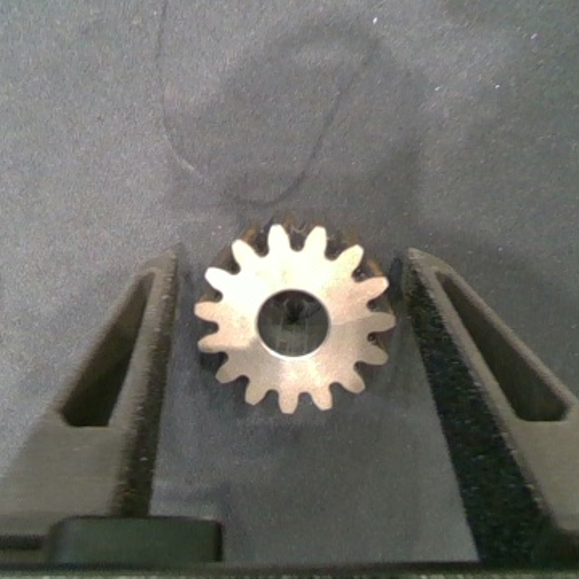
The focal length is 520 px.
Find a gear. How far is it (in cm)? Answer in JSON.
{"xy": [296, 319], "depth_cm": 12.6}
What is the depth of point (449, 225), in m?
0.123
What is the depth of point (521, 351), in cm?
8.8
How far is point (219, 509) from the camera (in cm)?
15.5
